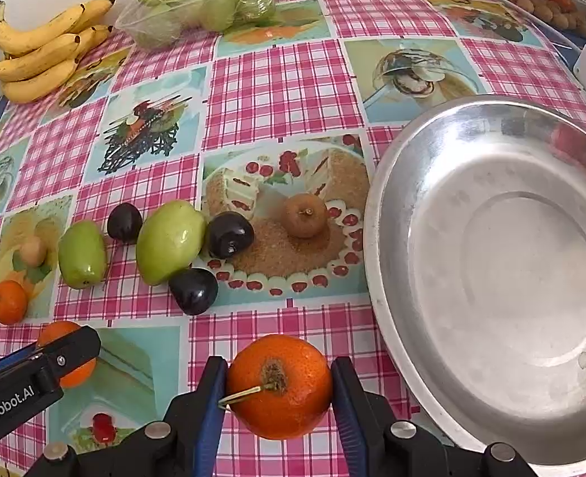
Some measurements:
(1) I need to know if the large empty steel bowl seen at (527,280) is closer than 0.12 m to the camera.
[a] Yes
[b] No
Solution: b
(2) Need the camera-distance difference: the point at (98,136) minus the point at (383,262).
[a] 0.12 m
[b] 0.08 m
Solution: a
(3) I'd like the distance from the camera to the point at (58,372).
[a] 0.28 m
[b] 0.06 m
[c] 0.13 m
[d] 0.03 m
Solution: c
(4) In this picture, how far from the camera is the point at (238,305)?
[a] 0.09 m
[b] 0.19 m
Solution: b
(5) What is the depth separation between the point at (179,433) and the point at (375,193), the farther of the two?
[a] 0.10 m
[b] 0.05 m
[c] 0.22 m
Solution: a
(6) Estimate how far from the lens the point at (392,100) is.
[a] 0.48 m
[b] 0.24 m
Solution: b
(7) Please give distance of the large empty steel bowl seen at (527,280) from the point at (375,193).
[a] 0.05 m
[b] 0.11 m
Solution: b
